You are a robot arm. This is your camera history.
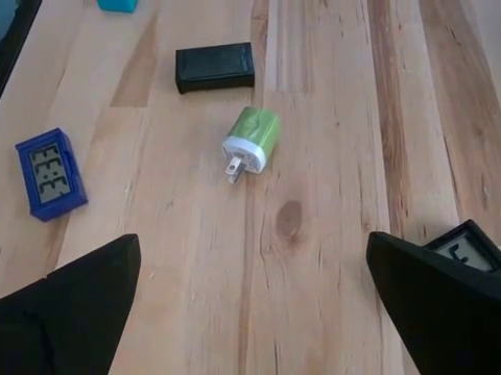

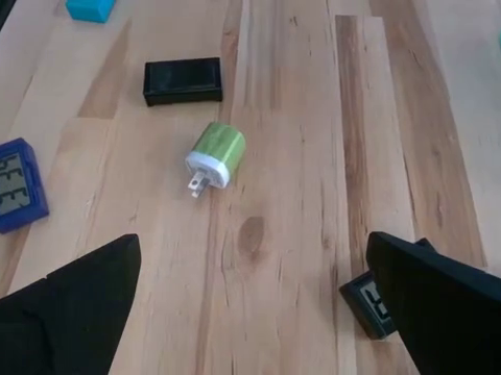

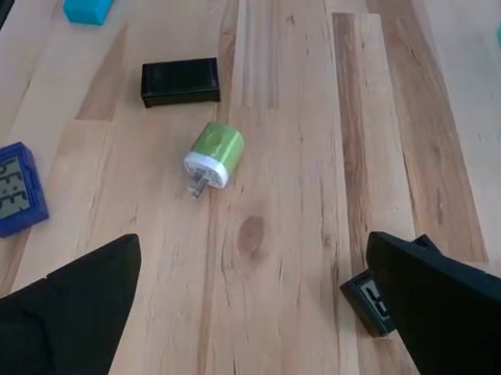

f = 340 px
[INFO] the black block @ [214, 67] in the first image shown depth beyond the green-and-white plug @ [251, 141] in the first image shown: 44 mm
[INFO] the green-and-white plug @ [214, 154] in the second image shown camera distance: 222 mm
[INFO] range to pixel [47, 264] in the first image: 221 mm
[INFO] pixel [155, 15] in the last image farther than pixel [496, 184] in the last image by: 68 mm
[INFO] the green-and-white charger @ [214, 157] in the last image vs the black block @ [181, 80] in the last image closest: the green-and-white charger
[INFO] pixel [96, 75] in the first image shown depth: 285 mm
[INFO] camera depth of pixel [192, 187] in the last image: 226 mm
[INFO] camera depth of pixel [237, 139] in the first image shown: 222 mm
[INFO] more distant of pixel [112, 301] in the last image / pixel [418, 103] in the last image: pixel [418, 103] in the last image
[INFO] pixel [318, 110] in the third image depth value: 275 mm
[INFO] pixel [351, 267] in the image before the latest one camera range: 225 mm
